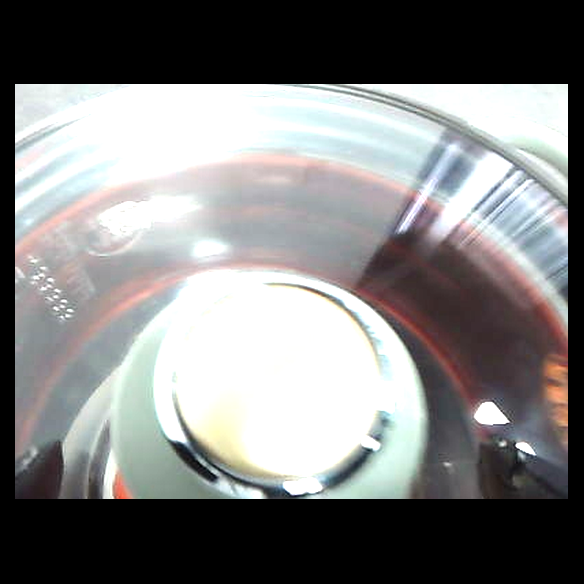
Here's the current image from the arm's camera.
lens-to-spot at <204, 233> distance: 225 mm
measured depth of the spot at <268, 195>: 223 mm
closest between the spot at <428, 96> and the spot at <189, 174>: the spot at <189, 174>
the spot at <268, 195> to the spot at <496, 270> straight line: 85 mm
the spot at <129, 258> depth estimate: 219 mm
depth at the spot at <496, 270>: 221 mm
